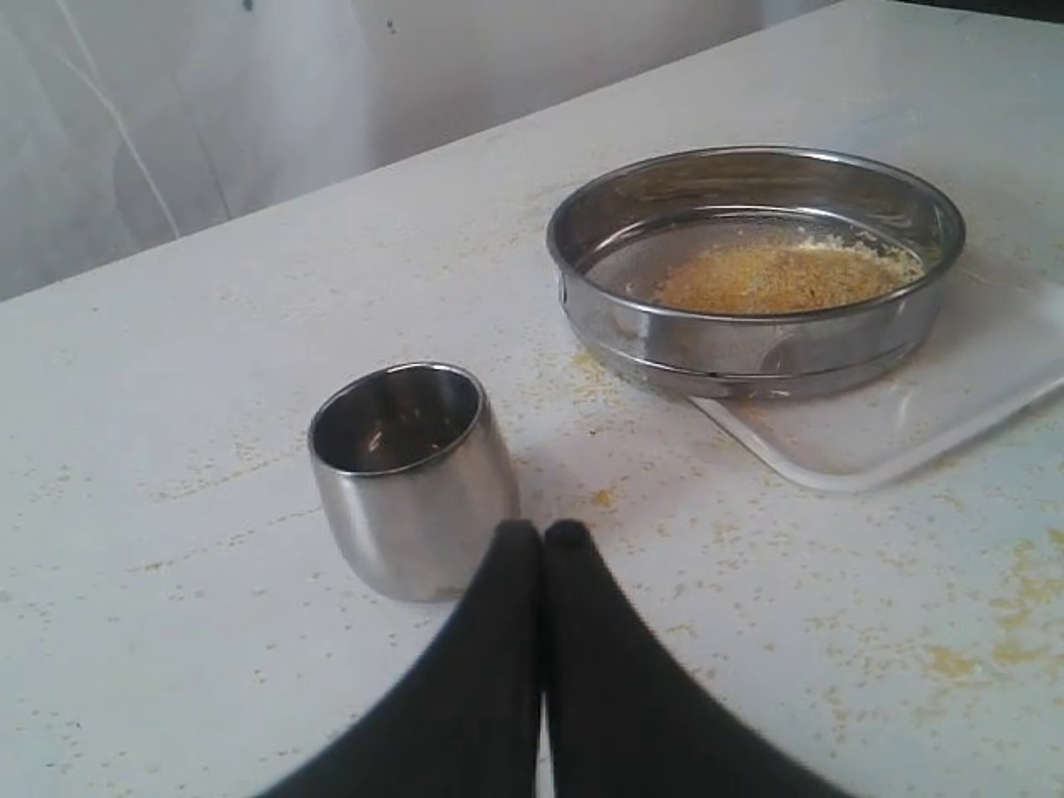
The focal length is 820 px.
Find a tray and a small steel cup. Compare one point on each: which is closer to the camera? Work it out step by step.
Tray: pixel (991, 358), depth ≈ 39.0 cm
Small steel cup: pixel (416, 477), depth ≈ 28.0 cm
Depths: 28.0 < 39.0
Closer: small steel cup
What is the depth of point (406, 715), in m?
0.070
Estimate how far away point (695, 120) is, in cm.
71.4
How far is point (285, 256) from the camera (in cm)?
61.7
